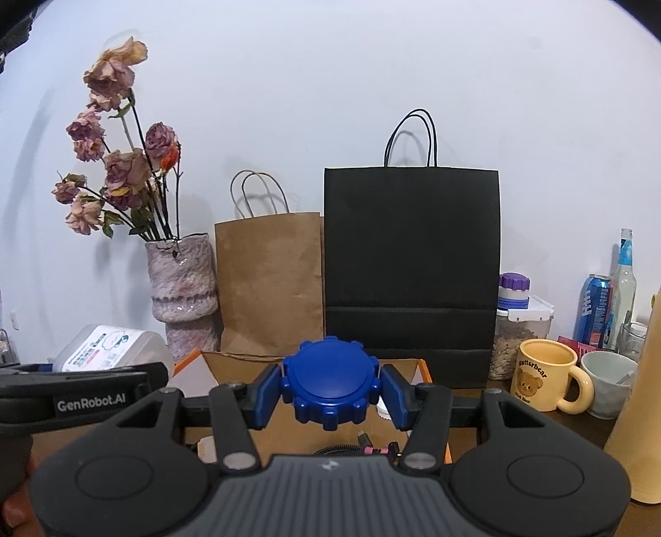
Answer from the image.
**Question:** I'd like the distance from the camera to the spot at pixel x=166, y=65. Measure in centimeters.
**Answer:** 48.9

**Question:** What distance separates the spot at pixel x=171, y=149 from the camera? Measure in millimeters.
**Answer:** 324

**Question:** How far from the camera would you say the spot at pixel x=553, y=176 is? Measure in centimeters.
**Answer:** 43.2

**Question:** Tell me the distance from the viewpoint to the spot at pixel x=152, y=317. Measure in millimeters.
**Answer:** 661

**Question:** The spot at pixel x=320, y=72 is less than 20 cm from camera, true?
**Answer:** No.

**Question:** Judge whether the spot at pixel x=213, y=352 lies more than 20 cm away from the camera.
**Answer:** Yes.

